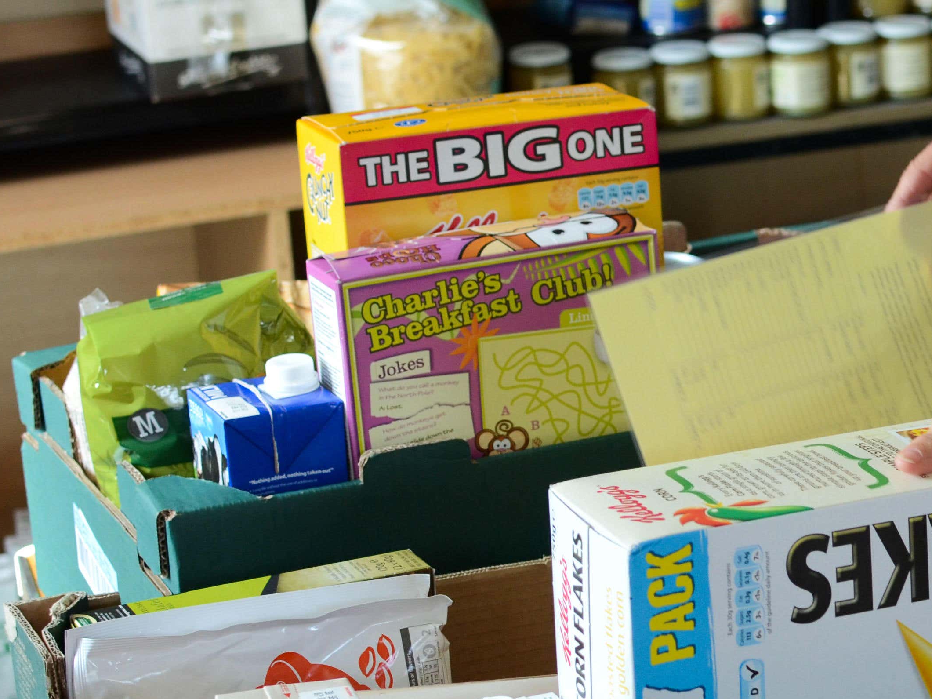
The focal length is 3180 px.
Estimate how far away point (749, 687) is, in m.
1.61
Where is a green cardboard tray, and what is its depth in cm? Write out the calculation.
Location: (279, 526)
Endpoints: (30, 508), (636, 465)
Span in pixels = √((636 − 30)² + (508 − 465)²) = 608 px
Physical span ≈ 38.1 cm
Depth = focal length × physical span / span in pixels = 3180 × 38.1 / 608 = 199.3 cm
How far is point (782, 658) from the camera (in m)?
1.62
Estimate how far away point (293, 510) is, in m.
1.94
